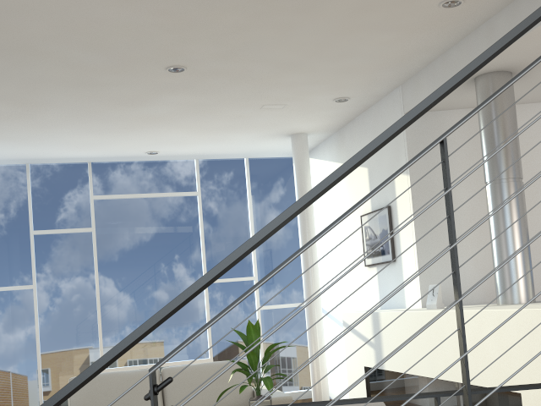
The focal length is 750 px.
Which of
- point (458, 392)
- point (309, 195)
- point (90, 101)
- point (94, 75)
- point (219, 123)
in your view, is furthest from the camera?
point (219, 123)

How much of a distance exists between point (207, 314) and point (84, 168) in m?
1.79

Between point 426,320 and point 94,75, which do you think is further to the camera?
point 94,75

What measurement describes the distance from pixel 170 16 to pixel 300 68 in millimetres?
1196

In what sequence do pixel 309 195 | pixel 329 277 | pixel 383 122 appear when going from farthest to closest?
pixel 329 277, pixel 383 122, pixel 309 195

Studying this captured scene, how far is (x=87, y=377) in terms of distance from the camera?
882mm

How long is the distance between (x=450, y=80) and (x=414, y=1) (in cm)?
304

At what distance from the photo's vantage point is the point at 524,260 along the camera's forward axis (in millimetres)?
4237

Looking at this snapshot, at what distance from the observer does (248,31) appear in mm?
4043

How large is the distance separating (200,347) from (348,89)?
3.09 metres

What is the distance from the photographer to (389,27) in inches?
163

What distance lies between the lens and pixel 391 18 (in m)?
3.99

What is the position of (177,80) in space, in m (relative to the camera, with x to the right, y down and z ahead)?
(-0.58, -0.77, 4.80)

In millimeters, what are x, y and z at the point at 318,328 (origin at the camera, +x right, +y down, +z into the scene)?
(407, 1069, 6323)

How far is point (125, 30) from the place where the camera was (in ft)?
12.8

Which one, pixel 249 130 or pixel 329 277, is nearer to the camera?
pixel 249 130

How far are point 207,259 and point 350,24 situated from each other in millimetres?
3685

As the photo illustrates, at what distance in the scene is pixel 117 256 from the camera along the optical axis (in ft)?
23.2

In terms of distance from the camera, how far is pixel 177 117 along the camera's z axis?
572 cm

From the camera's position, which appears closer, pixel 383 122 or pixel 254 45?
pixel 254 45

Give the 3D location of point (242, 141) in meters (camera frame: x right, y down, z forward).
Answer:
(-0.25, -0.54, 6.70)

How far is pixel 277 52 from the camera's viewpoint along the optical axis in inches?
174

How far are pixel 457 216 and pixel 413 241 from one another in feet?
1.13
